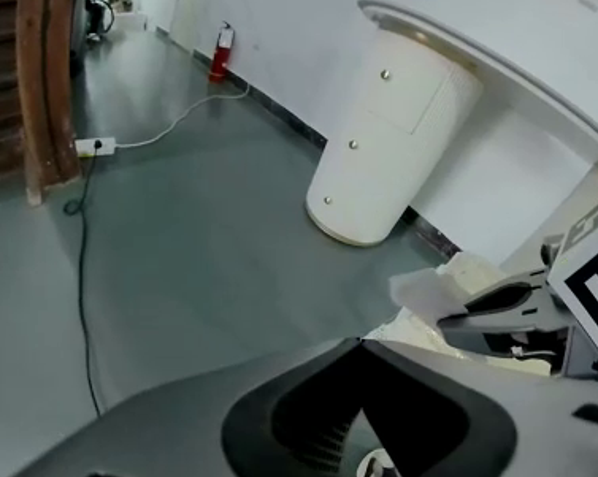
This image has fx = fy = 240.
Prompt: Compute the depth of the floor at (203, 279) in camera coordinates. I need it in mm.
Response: Around 689 millimetres.

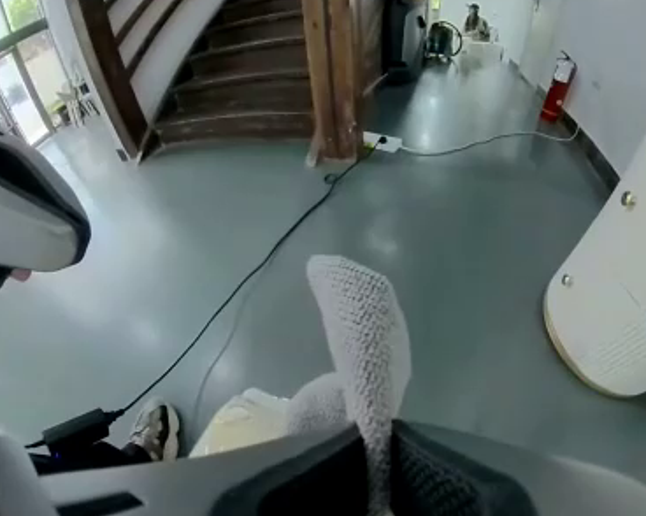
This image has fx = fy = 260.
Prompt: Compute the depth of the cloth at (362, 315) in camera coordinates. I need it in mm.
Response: Around 102 millimetres.

